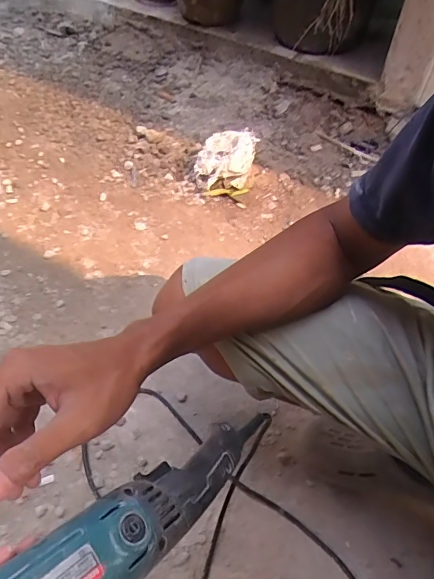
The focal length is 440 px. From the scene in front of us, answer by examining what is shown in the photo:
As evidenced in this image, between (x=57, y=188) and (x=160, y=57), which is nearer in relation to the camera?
(x=57, y=188)

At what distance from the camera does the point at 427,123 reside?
12.38 inches

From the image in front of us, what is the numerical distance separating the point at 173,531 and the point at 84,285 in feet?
2.19

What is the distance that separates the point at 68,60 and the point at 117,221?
38.08 inches

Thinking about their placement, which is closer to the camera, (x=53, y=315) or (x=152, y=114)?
(x=53, y=315)

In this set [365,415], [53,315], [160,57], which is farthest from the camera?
[160,57]

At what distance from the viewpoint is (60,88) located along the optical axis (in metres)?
1.47

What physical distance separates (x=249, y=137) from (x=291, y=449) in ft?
2.54

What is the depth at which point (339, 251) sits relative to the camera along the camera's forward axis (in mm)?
453

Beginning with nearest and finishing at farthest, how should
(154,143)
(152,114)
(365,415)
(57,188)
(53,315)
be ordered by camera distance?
(365,415) < (53,315) < (57,188) < (154,143) < (152,114)

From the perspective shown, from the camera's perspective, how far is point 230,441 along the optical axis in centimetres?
40.3

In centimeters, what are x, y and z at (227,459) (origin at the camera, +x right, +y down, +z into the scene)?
(1.0, 14.7, 38.2)

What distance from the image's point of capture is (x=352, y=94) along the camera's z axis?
1.41 m

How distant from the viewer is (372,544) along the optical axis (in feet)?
2.08

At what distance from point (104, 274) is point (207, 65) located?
104.5 centimetres

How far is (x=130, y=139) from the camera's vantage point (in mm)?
1283

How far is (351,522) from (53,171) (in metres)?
1.03

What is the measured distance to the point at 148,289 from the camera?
2.982 feet

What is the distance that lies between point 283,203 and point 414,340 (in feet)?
2.39

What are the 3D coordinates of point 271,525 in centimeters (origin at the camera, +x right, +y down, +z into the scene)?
(8.0, 34.1, 63.9)

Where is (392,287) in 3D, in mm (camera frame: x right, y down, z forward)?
(213, -3, 535)

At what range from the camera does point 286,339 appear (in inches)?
18.18
